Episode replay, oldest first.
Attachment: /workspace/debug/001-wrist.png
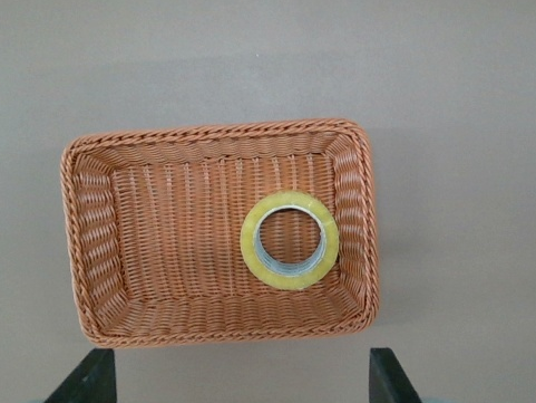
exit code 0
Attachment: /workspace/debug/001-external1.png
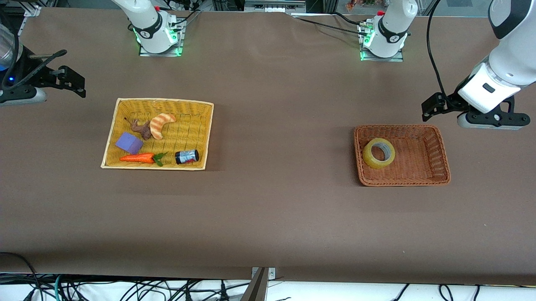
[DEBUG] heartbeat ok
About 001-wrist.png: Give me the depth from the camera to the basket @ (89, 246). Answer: approximately 19.6 inches
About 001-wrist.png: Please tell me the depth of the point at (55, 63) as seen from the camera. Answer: approximately 20.5 inches
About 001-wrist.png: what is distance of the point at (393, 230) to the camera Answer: approximately 21.4 inches
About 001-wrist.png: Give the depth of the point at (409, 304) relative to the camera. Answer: approximately 21.8 inches
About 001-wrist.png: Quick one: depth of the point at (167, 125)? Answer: approximately 20.8 inches
